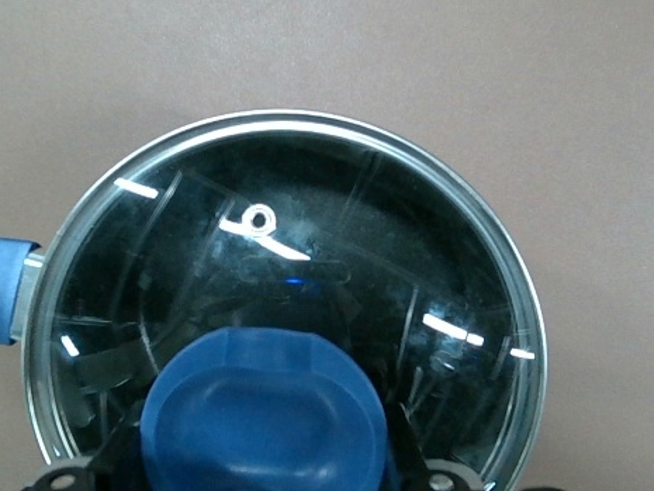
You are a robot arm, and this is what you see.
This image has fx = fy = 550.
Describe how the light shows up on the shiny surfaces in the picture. Bright white streaks of glare
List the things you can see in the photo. A pan with a glass lid, a large blue knob, part of a blue handle, dark gripper parts and a plain brownish surface are in view.
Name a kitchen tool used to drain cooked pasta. A colander
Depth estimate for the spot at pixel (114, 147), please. 0.254 metres.
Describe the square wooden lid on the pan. The lid is actually round and made of clear glass with a metal rim.
